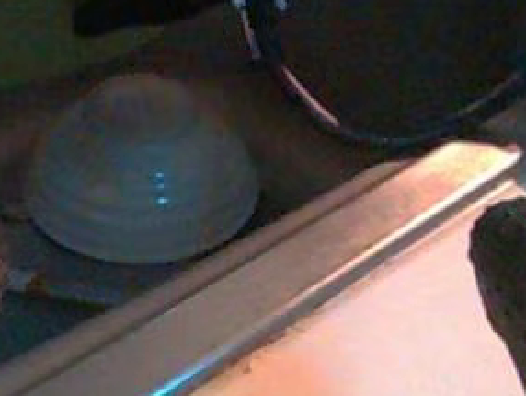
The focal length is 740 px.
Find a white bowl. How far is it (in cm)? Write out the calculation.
Pixel: (140, 177)
Endpoints: (72, 250), (209, 113)
Span in pixels = sqrt((209 - 72)^2 + (250 - 113)^2) = 194 px
Physical span ≈ 12.2 cm
Depth = focal length * physical span / span in pixels = 740 * 12.2 / 194 = 46.5 cm
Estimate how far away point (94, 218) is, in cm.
44.7
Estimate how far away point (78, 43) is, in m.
0.304
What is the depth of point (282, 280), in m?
0.177
